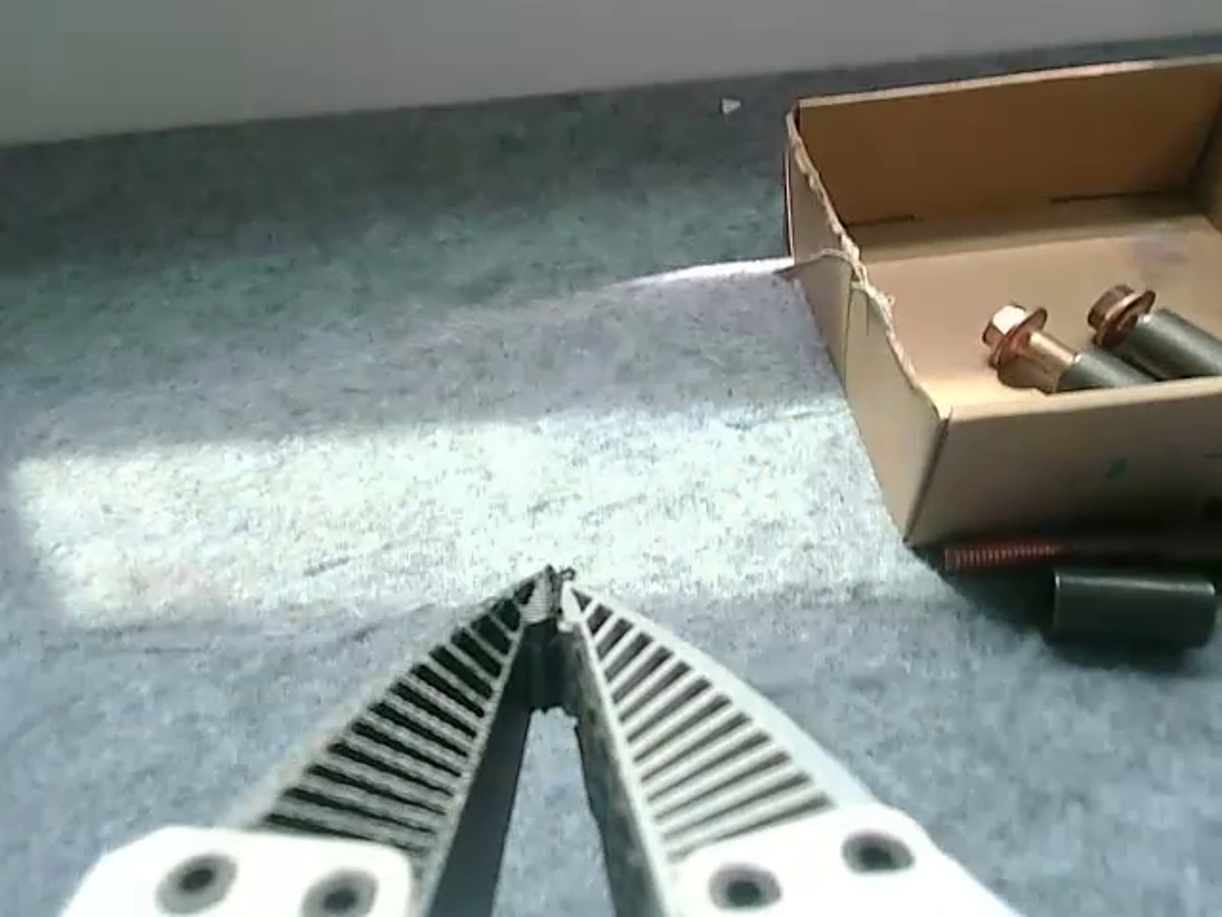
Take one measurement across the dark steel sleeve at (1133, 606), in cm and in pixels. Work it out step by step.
Actual size: about 1.6 cm
Edges: (1132, 643), (1135, 572)
Size in pixels = sqrt((1135 - 1132)^2 + (643 - 572)^2) = 71 px
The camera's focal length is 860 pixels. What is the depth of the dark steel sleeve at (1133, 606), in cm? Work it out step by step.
Depth = focal length * actual size / size in pixels = 860 * 1.6 / 71 = 19.4 cm
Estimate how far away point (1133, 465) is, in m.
0.205
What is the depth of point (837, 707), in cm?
19.9
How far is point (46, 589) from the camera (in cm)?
24.4
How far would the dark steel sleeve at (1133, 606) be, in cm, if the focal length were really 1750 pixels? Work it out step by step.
Depth = focal length * actual size / size in pixels = 1750 * 1.6 / 71 = 39.4 cm
